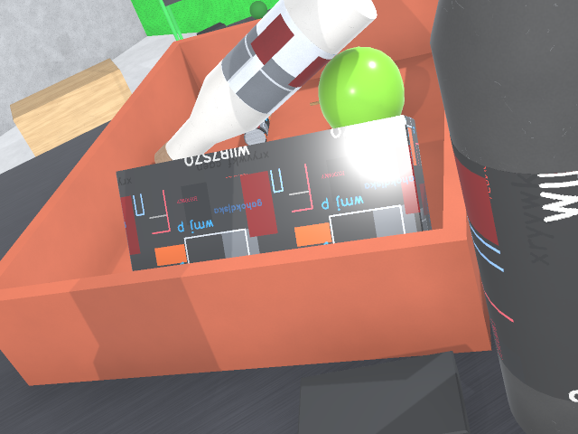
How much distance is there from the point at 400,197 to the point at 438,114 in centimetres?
21.5

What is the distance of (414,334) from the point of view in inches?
14.04

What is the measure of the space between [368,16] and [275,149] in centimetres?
16.3

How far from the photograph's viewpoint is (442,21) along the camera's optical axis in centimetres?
21.2

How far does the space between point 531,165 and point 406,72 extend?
1.496 ft

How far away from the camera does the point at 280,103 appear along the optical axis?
552 mm

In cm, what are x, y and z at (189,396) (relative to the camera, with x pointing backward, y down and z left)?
(-39.7, 10.5, 5.8)

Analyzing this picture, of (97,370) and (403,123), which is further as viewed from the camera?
(97,370)

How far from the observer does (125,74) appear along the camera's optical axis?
154.95 inches

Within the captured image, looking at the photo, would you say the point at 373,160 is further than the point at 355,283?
Yes

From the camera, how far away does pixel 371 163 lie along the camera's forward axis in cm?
37.6

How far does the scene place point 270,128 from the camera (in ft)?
2.12

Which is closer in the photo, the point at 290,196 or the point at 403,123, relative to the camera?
the point at 403,123

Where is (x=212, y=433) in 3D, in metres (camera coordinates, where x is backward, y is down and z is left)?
(-0.369, 0.118, 0.042)

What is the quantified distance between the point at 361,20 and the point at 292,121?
16.4 centimetres

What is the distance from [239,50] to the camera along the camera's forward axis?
533 millimetres

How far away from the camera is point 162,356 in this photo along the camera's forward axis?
40.8 centimetres
